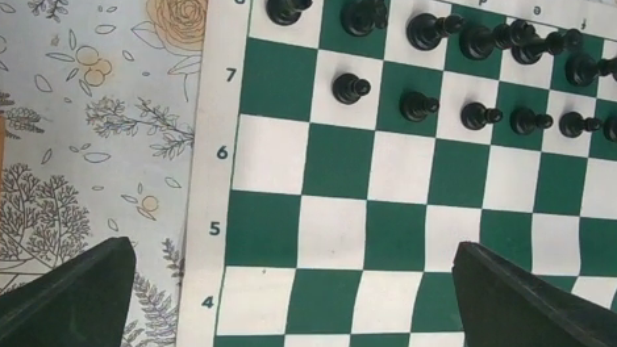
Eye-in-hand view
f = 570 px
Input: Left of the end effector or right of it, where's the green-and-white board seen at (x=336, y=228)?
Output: right
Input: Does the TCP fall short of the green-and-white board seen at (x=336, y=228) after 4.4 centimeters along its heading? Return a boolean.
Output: true
